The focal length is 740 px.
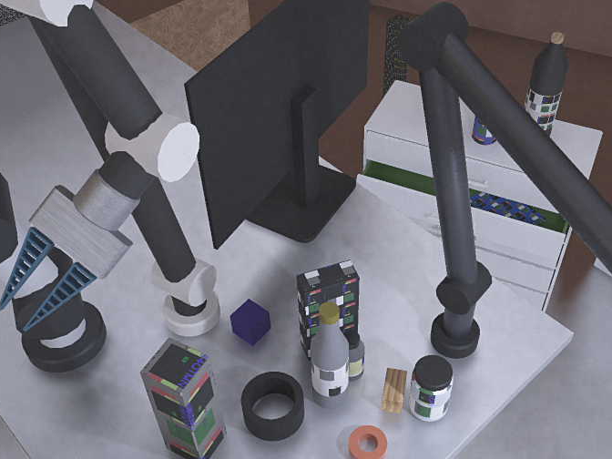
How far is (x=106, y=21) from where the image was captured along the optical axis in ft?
6.93

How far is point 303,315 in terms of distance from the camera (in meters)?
1.22

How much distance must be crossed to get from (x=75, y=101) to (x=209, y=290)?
0.48 metres

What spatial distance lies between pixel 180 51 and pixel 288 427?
1.63 meters

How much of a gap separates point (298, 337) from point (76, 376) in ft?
1.28

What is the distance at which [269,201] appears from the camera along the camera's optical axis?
1.57 m

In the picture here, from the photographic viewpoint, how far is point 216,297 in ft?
4.46

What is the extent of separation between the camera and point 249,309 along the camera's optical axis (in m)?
1.32

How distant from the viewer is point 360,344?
4.008ft

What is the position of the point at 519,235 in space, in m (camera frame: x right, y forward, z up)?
(0.590, 2.016, -0.016)

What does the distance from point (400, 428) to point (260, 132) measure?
22.08 inches

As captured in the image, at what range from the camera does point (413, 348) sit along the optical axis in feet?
4.29

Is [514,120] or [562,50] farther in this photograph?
[562,50]

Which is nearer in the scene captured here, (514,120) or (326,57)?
(514,120)

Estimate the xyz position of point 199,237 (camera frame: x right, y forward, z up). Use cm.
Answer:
(-21.6, 151.5, -1.6)

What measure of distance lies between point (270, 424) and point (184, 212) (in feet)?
1.86

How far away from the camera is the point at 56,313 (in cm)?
121.0

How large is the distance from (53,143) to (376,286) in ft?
2.79

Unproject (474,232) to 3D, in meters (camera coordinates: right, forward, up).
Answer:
(0.472, 2.043, -0.009)

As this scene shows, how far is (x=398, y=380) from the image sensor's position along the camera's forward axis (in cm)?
122.0

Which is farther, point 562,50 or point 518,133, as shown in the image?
point 562,50

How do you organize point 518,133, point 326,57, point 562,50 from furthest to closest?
1. point 562,50
2. point 326,57
3. point 518,133

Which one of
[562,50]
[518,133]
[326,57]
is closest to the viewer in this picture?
[518,133]
